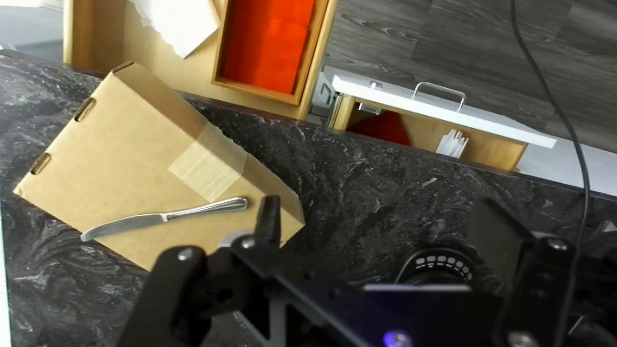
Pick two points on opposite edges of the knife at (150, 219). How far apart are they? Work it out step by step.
Actual size ≈ 22.9 cm
Endpoints: (82, 233), (247, 201)
Apparent size = √((247 - 82)² + (233 - 201)²) = 168 px
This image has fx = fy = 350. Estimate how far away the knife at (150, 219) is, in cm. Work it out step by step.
Depth = focal length × actual size / apparent size = 350 × 22.9 / 168 = 47.7 cm
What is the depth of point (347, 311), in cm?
7.8
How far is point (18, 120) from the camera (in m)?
0.494
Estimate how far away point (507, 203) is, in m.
0.660
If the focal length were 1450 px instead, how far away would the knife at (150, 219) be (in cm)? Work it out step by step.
Depth = focal length × actual size / apparent size = 1450 × 22.9 / 168 = 197.6 cm
